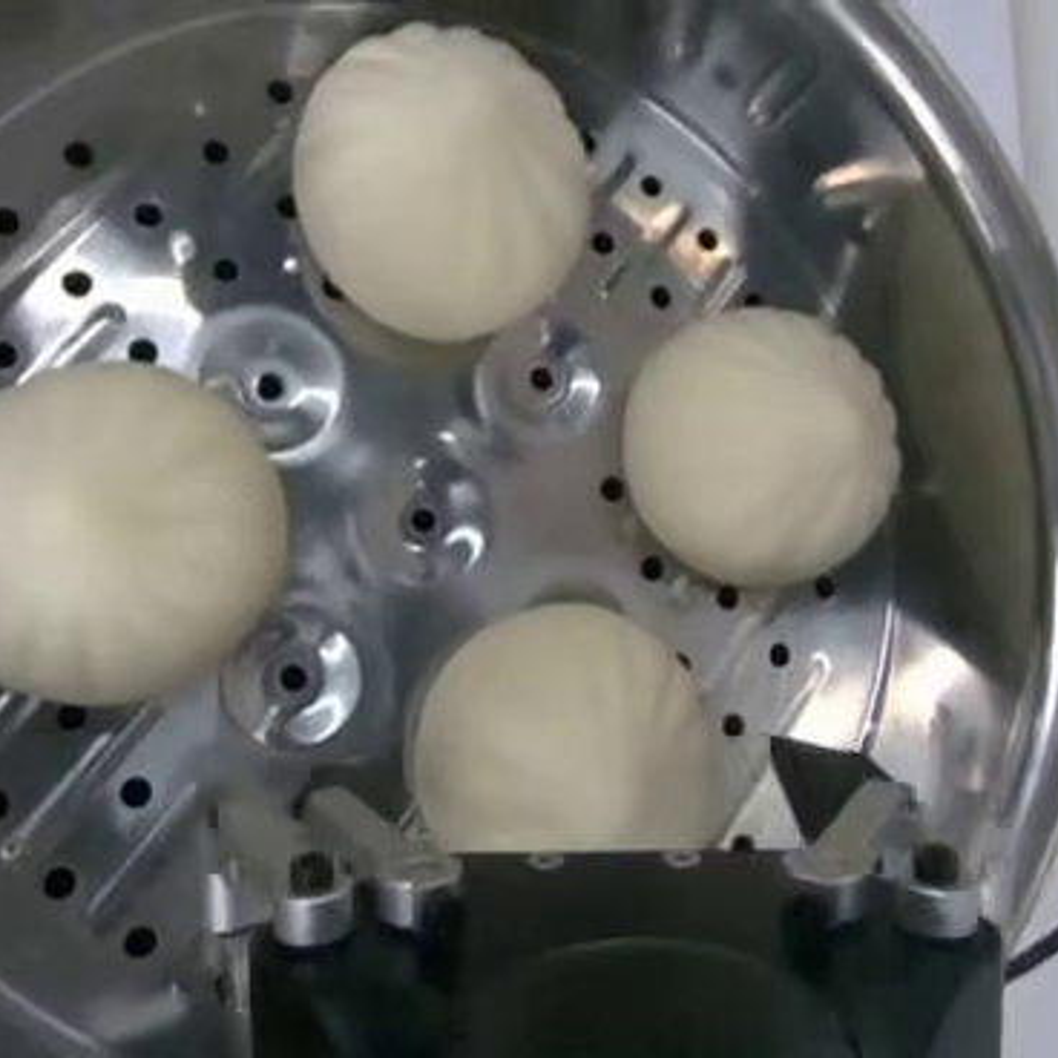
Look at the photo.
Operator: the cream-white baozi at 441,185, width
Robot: 7.3 cm
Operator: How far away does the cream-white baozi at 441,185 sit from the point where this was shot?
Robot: 21.9 cm
